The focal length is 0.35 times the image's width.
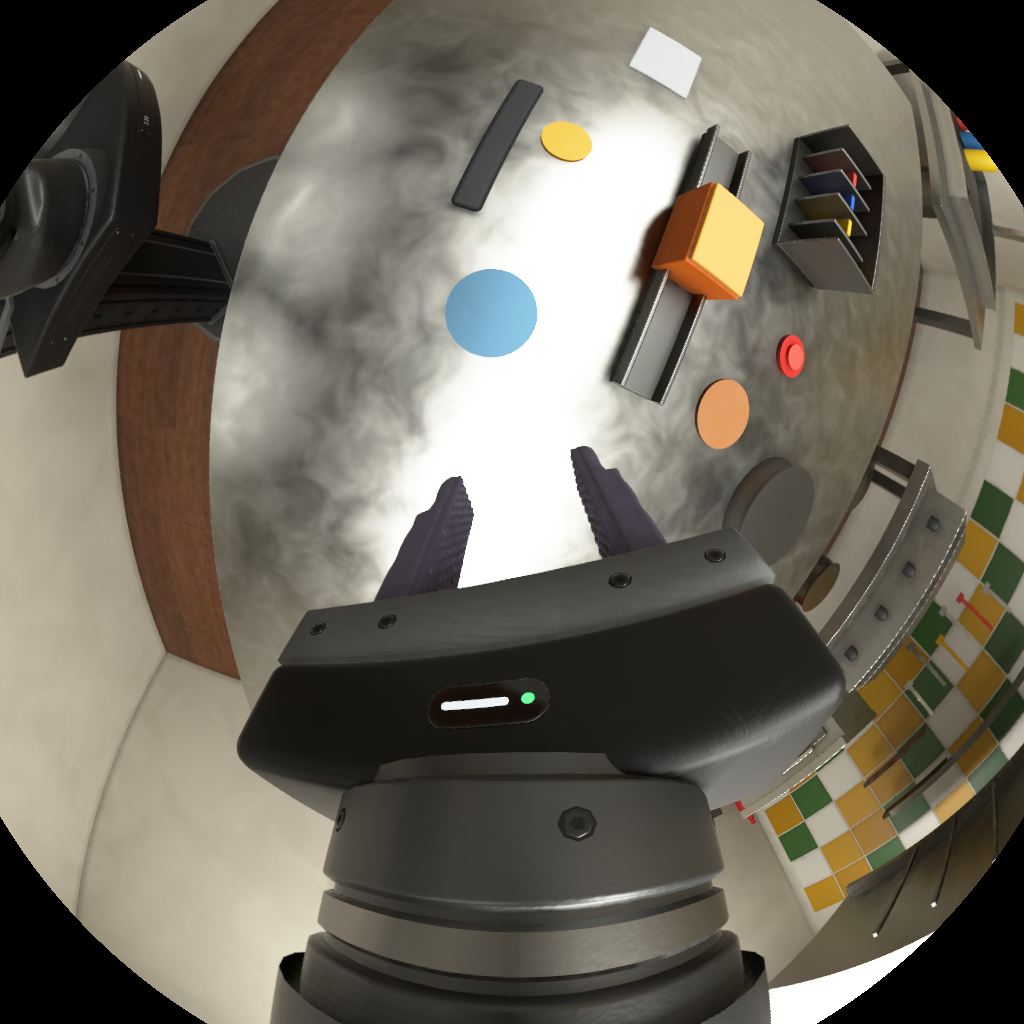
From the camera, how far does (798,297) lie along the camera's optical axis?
318 millimetres

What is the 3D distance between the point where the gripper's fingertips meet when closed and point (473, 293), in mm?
210

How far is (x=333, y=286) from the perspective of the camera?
25.7cm

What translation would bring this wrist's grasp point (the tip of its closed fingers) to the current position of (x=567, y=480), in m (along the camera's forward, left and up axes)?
(0.208, -0.057, 0.020)

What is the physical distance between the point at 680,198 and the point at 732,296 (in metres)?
0.122

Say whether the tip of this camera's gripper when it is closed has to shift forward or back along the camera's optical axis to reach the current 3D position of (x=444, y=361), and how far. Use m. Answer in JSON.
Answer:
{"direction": "forward", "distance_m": 0.127}

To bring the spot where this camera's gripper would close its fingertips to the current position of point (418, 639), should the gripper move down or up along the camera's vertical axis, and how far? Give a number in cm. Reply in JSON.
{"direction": "down", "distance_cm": 4.0}

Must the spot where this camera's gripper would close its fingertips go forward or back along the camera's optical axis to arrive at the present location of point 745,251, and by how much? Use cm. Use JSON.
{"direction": "forward", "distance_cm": 3.4}

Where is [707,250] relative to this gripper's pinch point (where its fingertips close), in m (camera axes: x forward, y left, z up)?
(0.033, -0.163, 0.209)

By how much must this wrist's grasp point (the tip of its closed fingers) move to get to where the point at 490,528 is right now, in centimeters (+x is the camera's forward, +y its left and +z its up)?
(22.0, 2.9, -3.4)

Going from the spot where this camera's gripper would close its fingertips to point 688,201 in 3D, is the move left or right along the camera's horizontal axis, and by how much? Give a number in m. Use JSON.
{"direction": "right", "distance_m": 0.165}

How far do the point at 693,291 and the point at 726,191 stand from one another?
0.117 metres

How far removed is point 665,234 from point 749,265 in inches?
3.49

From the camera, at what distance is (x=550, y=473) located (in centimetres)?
38.5

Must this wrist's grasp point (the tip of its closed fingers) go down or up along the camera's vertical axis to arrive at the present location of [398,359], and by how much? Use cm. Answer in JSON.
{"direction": "up", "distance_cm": 12.7}

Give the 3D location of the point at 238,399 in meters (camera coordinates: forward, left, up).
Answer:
(0.283, 0.283, 0.116)

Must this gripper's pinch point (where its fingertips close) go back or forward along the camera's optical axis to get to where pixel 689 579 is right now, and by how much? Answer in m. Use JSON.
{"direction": "back", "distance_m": 0.124}

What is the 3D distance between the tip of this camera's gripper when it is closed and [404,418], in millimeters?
197

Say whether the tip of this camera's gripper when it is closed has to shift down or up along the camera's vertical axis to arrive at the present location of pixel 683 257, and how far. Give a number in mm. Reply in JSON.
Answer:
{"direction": "up", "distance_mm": 203}

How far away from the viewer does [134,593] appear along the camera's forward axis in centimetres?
115.0
